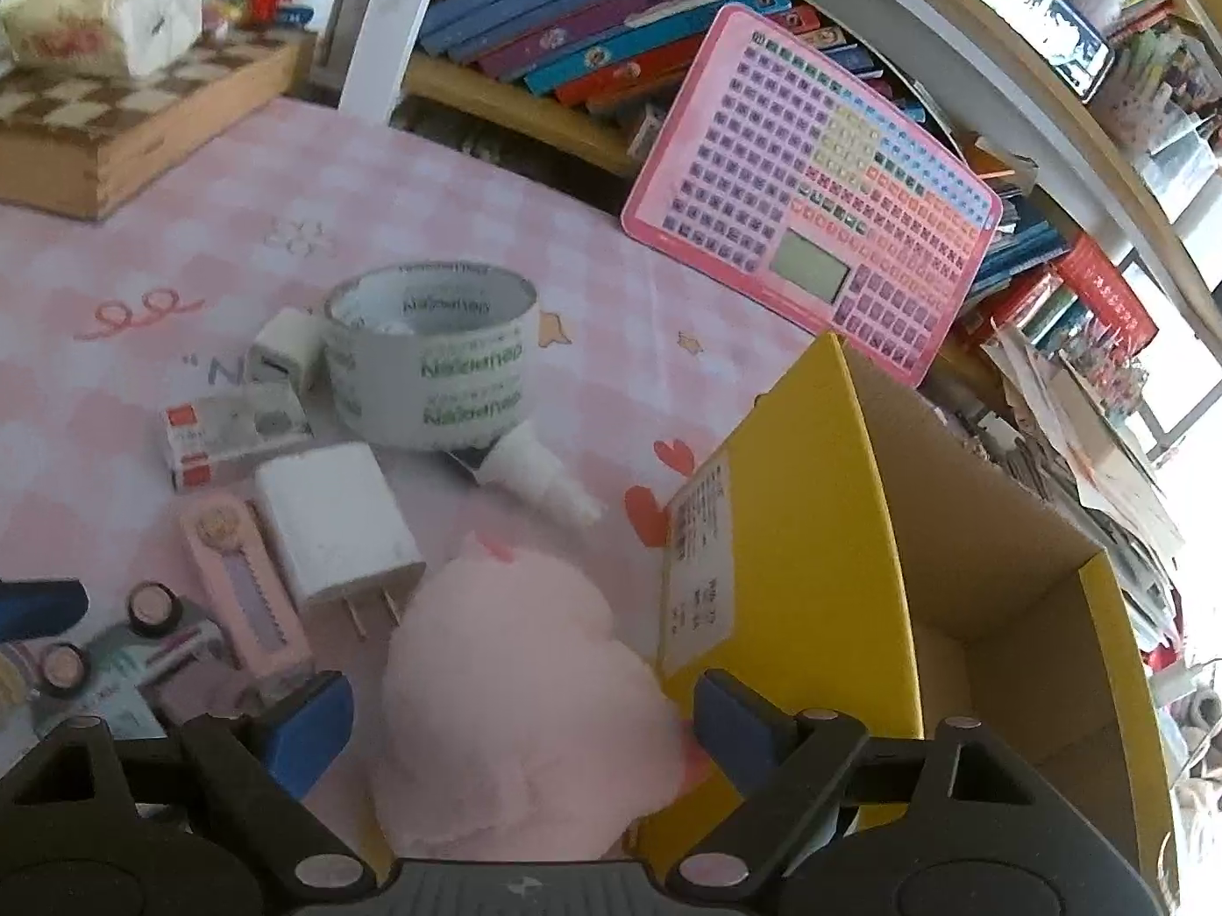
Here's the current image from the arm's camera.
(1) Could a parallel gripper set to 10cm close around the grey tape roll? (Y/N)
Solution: Y
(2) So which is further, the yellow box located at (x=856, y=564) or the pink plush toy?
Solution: the yellow box
